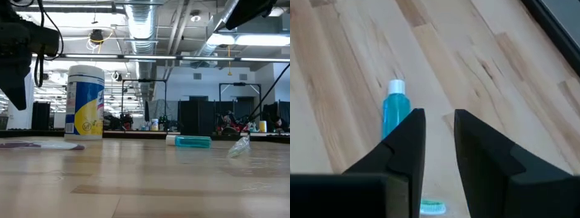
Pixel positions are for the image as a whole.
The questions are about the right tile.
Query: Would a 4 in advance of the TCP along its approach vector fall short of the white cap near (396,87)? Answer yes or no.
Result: Yes
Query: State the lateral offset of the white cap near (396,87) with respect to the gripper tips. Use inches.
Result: Left: 1.4 in
